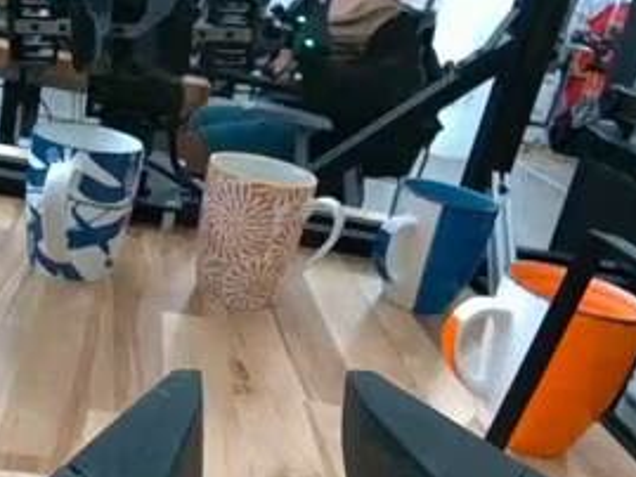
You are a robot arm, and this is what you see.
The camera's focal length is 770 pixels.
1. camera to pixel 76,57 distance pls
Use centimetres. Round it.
About 54 cm
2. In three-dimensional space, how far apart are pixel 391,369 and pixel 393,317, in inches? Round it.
About 4 in
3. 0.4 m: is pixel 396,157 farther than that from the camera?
Yes
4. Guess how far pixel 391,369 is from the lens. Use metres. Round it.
About 0.57 m
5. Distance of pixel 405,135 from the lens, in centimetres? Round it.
About 81 cm
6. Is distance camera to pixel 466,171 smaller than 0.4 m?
No
